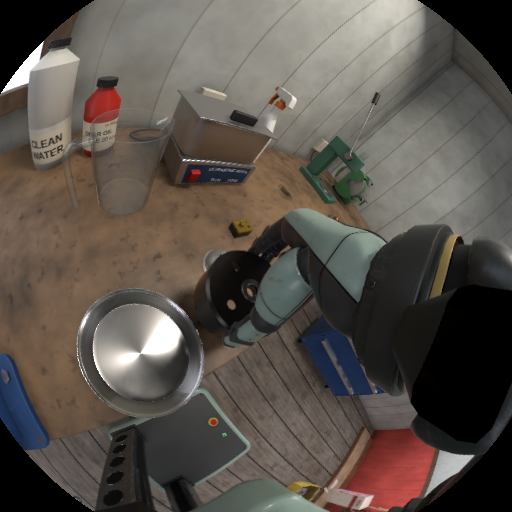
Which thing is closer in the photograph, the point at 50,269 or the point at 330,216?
the point at 50,269

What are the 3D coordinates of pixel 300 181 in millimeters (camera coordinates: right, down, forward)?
(192, -321, 727)

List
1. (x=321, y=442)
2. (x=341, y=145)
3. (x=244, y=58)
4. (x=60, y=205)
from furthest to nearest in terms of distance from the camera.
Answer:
(x=321, y=442) → (x=341, y=145) → (x=244, y=58) → (x=60, y=205)

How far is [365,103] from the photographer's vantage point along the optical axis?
0.635 m

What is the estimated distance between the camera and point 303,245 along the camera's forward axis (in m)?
0.095

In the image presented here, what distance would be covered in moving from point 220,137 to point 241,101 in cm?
34.8

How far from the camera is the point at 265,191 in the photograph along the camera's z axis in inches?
20.29

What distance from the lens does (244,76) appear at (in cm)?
36.3

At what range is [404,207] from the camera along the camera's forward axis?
93.3 cm

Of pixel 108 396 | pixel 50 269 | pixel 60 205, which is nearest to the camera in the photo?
pixel 108 396

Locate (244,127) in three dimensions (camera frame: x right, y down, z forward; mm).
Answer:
(-22, -241, 283)

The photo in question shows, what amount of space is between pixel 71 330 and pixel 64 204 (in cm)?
21.0

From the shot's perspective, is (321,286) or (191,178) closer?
(321,286)

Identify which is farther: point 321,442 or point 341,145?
point 321,442

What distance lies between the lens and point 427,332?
0.012 m

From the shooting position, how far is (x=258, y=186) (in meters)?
0.508

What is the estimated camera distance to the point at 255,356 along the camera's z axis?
1.148 meters

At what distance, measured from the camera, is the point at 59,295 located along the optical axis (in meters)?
0.136

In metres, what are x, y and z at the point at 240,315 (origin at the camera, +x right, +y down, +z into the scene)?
(-0.014, 0.054, 0.159)

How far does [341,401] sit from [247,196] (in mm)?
2048

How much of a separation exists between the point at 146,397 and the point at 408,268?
10.16 inches

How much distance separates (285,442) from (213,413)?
0.835m

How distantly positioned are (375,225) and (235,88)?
122.2 cm
